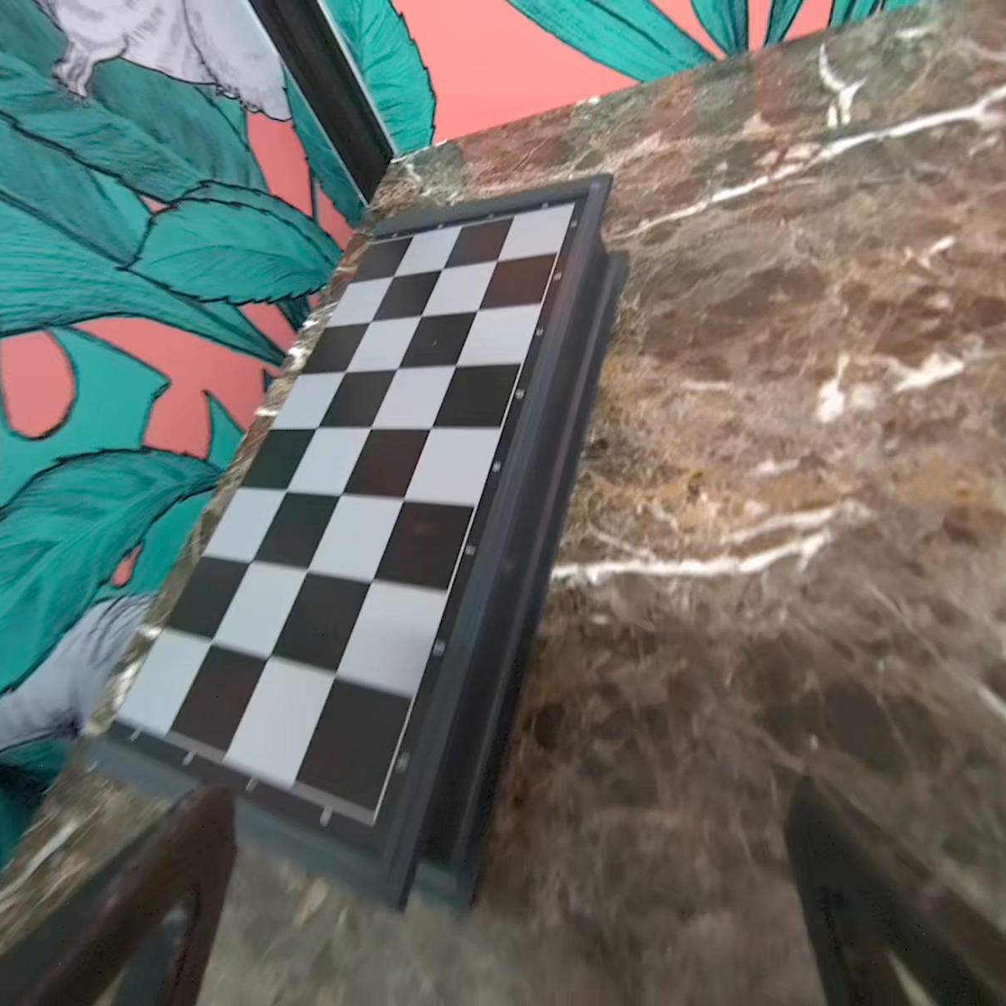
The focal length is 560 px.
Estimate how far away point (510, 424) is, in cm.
18.6
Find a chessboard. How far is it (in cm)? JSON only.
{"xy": [316, 682], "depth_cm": 16.3}
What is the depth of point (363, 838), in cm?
13.4
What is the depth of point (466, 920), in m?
0.15
